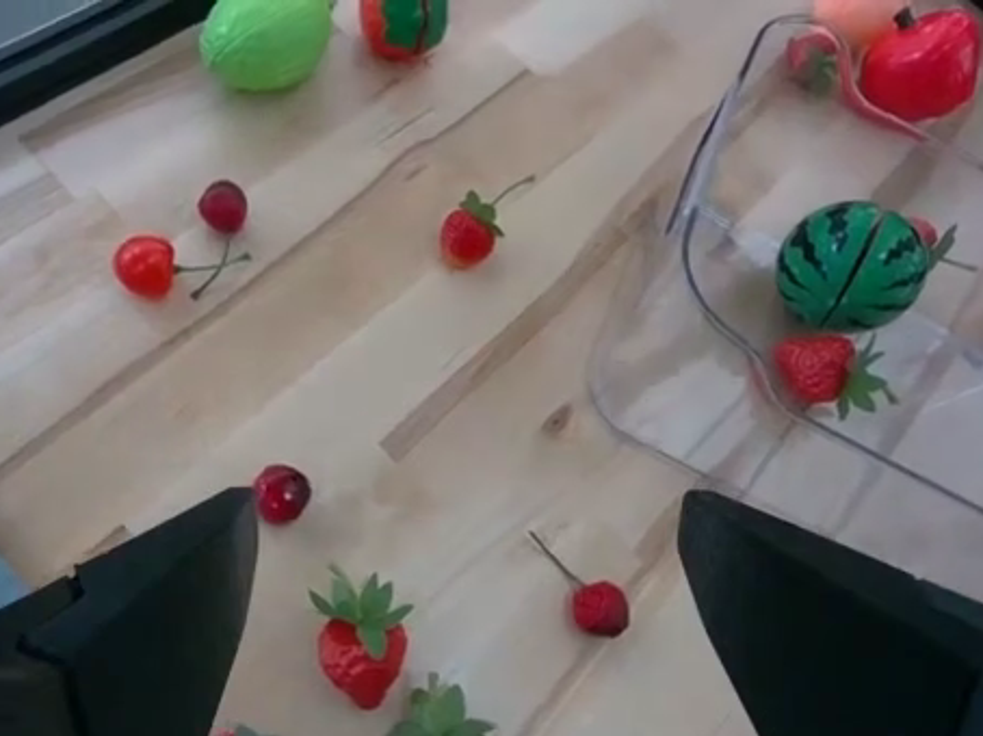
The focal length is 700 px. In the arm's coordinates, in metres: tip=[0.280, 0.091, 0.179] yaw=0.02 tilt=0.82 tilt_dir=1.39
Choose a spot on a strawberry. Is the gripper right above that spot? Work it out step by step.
Strawberry: pixel (362, 641)
Spot straight below the gripper: (350, 634)
Offset right in the image ~ 0.004 m
Offset up in the image ~ -0.002 m
Image right, in the arm's axes = (cos(yaw), sin(yaw)) = (cos(0.02), sin(0.02)) = (1.000, 0.020)
Image up, in the arm's axes = (-sin(yaw), cos(yaw)) = (-0.020, 1.000)
Move = offset right * image right + offset up * image up = 0.004 * (1.000, 0.020) + (-0.002) * (-0.020, 1.000) = (0.004, -0.002) m
New position = tip + move = (0.280, 0.091) + (0.004, -0.002) = (0.284, 0.089) m
Length of the move = sqrt(0.004**2 + (-0.002)**2) = 0.004 m
Lined up (within 0.02 m)? 0.004 < 0.02, so yes
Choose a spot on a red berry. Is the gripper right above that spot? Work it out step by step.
Red berry: pixel (280, 485)
Spot straight below the gripper: (350, 634)
Offset right in the image ~ -0.027 m
Offset up in the image ~ 0.055 m
Image right, in the arm's axes = (cos(yaw), sin(yaw)) = (cos(0.02), sin(0.02)) = (1.000, 0.020)
Image up, in the arm's axes = (-sin(yaw), cos(yaw)) = (-0.020, 1.000)
Move = offset right * image right + offset up * image up = -0.027 * (1.000, 0.020) + 0.055 * (-0.020, 1.000) = (-0.028, 0.054) m
New position = tip + move = (0.280, 0.091) + (-0.028, 0.054) = (0.252, 0.145) m
Length of the move = sqrt((-0.028)**2 + 0.054**2) = 0.061 m
Lined up (within 0.02 m)? 0.061 >= 0.02, so no
